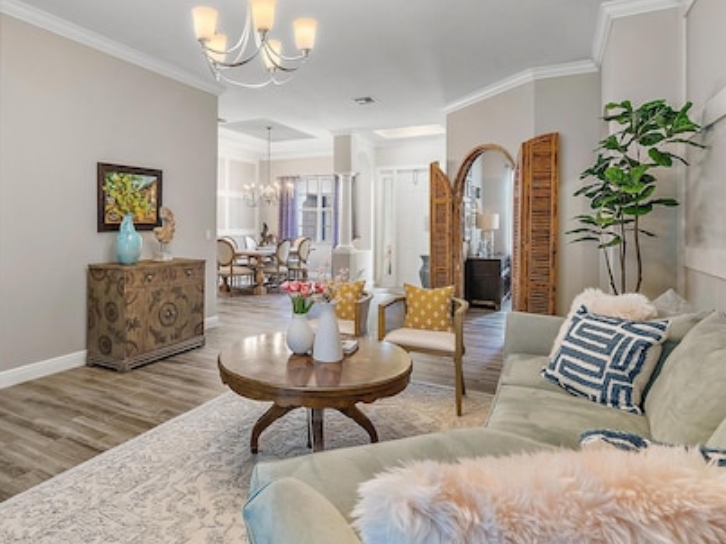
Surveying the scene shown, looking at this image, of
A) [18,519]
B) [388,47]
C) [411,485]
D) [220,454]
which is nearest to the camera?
[411,485]

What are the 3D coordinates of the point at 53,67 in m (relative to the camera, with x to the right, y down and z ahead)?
(-2.43, -1.60, 3.38)

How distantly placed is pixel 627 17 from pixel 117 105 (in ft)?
13.4

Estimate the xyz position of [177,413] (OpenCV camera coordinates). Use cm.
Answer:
(-121, 91, 305)

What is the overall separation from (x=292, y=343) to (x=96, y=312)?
2.22 metres

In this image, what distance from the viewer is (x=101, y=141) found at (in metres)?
3.86

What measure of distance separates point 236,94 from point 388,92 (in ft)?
5.99

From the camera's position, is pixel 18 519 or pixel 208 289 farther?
pixel 208 289

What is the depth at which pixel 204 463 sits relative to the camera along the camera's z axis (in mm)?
2441

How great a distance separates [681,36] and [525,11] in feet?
3.30

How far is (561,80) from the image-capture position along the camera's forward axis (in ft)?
16.7

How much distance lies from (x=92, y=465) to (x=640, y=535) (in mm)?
2453

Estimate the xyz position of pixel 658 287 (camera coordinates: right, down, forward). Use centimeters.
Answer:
(206, 9, 390)

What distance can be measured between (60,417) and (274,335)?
1.44m

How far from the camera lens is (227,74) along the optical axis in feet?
16.0

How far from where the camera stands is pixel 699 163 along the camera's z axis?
3230 mm

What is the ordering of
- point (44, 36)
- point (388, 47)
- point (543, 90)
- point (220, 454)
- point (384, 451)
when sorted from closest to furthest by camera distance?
point (384, 451) → point (220, 454) → point (44, 36) → point (388, 47) → point (543, 90)

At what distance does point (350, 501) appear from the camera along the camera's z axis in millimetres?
1186

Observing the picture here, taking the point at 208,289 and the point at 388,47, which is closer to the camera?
the point at 388,47

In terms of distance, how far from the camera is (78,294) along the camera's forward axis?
12.4 feet

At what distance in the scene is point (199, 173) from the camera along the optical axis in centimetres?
513

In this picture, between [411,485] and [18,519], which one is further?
[18,519]

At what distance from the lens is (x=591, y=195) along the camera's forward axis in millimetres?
3480
